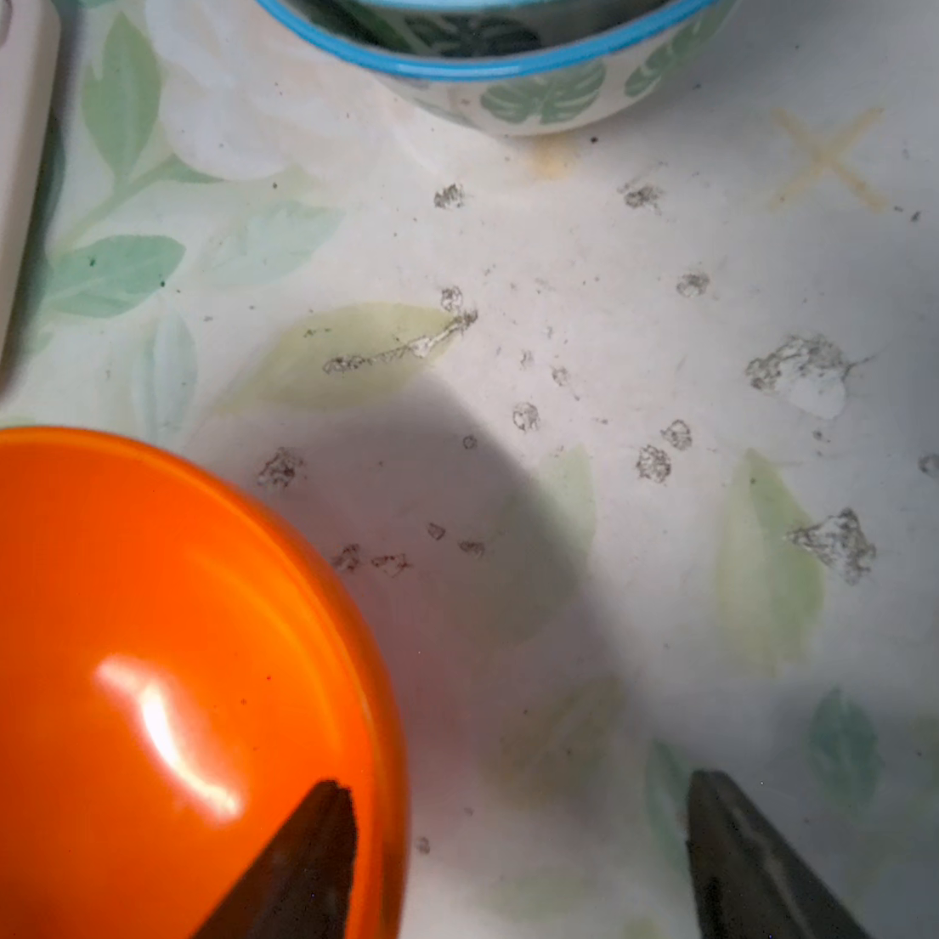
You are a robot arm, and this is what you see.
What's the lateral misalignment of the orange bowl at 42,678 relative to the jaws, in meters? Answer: 0.101 to the left
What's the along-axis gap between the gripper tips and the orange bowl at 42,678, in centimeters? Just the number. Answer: 2.9
